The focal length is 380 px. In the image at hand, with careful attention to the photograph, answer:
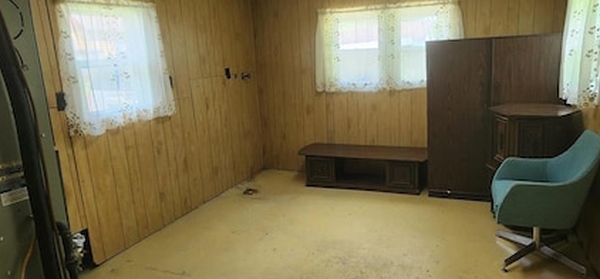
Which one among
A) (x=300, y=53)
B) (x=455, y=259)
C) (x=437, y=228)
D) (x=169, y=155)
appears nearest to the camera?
(x=455, y=259)

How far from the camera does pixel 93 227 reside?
117 inches

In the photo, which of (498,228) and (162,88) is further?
(162,88)

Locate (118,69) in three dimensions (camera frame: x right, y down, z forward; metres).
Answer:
(-1.31, -0.53, 3.02)

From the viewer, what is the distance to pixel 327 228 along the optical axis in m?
3.21

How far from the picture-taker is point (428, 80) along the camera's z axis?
3.38 metres

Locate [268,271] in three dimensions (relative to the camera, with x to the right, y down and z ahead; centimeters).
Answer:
(-20, 89, 266)

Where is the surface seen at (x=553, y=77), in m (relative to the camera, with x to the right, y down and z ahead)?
(2.14, -0.52, 2.88)

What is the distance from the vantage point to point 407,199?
3628 millimetres

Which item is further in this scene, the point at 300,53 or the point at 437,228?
the point at 300,53

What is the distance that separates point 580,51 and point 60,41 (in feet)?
11.5

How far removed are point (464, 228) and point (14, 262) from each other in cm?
277

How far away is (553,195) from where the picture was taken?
210cm

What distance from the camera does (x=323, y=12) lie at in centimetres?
416

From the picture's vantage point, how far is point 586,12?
233 centimetres

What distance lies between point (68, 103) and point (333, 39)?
8.31ft

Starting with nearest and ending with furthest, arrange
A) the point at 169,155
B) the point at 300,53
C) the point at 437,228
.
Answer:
the point at 437,228 → the point at 169,155 → the point at 300,53

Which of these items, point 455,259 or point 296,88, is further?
point 296,88

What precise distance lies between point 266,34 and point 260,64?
1.21ft

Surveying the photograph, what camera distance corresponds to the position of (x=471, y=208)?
3285mm

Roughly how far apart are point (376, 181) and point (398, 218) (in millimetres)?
894

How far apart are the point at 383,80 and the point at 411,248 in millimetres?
1932

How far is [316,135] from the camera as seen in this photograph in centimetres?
462
